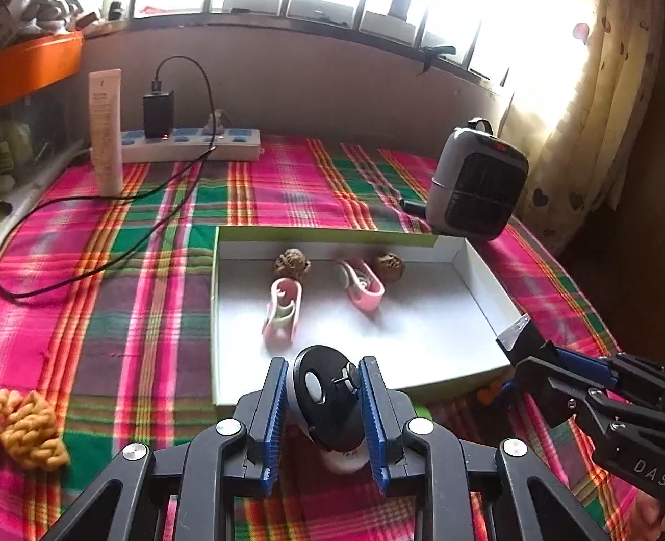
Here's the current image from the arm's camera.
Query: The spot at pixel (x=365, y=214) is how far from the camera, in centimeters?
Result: 35.6 centimeters
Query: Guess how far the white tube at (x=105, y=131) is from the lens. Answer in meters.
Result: 0.243 meters
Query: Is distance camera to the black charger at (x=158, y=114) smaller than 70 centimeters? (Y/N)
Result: Y
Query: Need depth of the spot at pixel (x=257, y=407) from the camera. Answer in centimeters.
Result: 8.5 centimeters
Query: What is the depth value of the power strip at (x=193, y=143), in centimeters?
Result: 37.1 centimeters
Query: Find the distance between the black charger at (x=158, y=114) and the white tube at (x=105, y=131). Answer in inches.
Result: 4.9 inches
